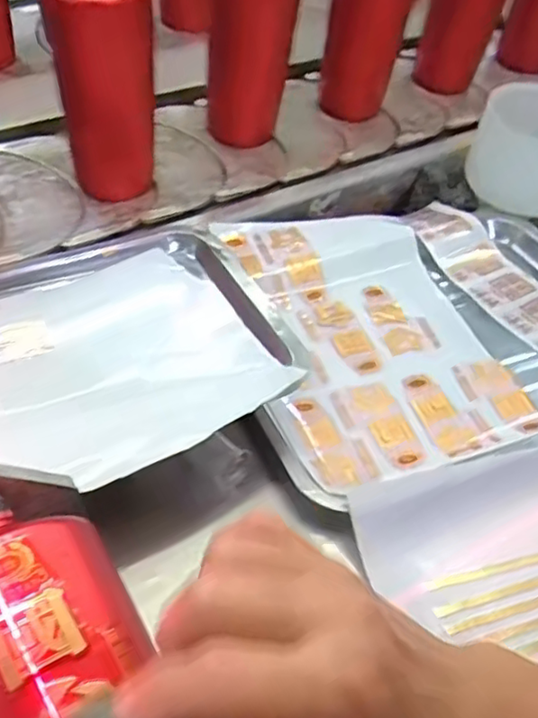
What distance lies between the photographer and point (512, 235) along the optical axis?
0.648m

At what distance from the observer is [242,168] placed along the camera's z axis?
0.673 m

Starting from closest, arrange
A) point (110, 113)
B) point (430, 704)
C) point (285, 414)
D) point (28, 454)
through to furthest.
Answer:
point (430, 704), point (28, 454), point (285, 414), point (110, 113)

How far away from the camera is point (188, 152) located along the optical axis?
0.685 metres

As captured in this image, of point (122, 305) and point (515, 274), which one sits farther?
point (515, 274)

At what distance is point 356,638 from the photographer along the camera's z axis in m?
0.181

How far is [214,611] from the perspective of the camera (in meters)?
0.181

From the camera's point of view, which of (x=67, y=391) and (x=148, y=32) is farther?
(x=148, y=32)

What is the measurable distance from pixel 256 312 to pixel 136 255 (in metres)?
0.112

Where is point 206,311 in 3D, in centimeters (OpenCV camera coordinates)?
(-4.7, -3.3, 48.2)

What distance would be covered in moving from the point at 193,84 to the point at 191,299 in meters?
0.346

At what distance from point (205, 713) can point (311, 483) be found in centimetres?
25.8

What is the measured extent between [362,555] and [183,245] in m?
0.276

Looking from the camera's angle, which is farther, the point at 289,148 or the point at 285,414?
the point at 289,148

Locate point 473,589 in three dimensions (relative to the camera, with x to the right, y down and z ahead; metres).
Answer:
(0.129, 0.146, 0.392)

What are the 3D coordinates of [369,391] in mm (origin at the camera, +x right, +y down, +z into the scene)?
(79, 27, 507)

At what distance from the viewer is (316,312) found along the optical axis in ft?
1.834

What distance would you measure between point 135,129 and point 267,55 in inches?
6.11

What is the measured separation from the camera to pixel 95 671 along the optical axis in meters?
0.217

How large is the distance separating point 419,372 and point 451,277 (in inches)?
5.61

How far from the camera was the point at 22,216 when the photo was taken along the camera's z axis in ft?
1.938

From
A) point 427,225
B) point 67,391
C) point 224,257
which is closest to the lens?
point 67,391

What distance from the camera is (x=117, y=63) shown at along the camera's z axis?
1.787 feet
